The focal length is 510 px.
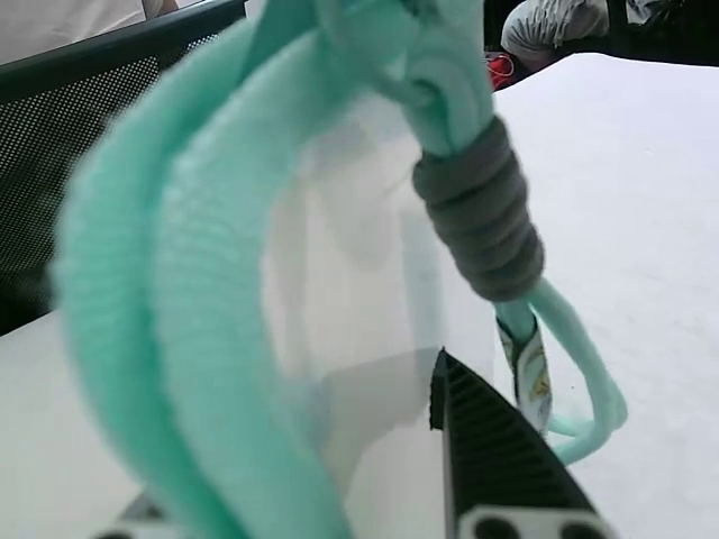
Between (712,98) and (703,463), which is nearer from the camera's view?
(703,463)

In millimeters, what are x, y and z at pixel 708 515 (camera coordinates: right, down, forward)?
(131, 92, 189)

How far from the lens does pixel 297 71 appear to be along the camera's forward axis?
125mm

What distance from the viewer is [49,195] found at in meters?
0.53

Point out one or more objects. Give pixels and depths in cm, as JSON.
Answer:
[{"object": "grey bead", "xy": [482, 215], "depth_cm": 14.3}]

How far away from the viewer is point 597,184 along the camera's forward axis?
0.37 meters

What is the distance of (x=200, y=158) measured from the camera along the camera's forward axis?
0.386ft

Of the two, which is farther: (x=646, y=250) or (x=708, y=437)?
(x=646, y=250)

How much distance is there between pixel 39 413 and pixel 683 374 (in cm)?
38.9

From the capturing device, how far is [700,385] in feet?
0.76

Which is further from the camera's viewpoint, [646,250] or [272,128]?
[646,250]

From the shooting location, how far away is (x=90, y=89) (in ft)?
1.59

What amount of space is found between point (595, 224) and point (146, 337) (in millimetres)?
301

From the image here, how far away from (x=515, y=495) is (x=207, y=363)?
0.08 meters

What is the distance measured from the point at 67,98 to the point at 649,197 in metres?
0.50

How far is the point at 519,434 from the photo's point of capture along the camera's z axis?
0.485 ft

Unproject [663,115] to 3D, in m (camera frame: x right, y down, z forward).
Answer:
(0.248, -0.128, 0.416)

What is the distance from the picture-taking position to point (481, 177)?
0.457 ft
